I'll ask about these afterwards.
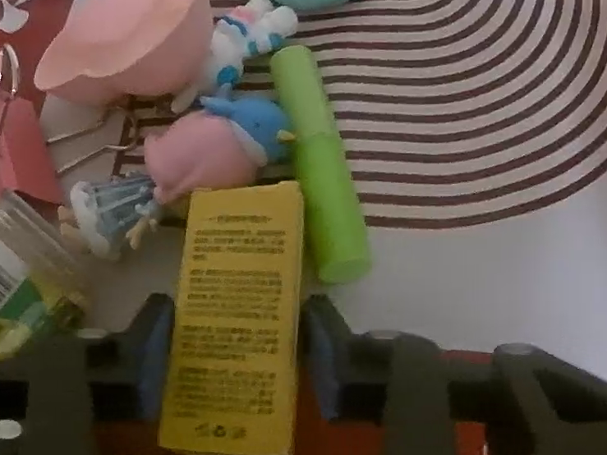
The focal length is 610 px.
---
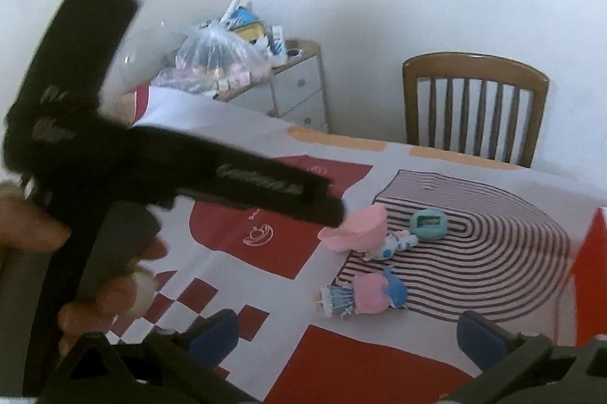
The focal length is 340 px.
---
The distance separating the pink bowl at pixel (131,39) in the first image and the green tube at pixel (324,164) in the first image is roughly 7.6 cm.
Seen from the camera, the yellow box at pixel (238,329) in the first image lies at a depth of 13.3 cm.
